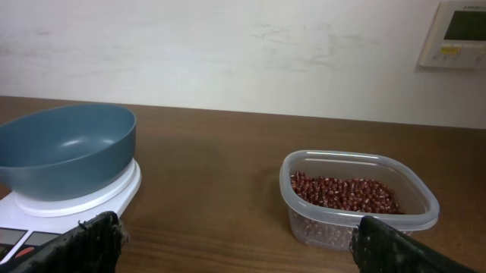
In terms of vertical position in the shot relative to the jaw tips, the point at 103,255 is further down.
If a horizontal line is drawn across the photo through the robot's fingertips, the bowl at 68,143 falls above it.
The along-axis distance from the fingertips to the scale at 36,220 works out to 5.6 in.
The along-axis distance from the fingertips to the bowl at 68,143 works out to 10.3 in.
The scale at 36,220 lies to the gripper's left.
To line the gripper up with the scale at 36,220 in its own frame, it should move 9.4 in left and 5.3 in down.
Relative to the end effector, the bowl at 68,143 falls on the left.
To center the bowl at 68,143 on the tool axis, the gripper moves 10.4 in left and 3.7 in down.
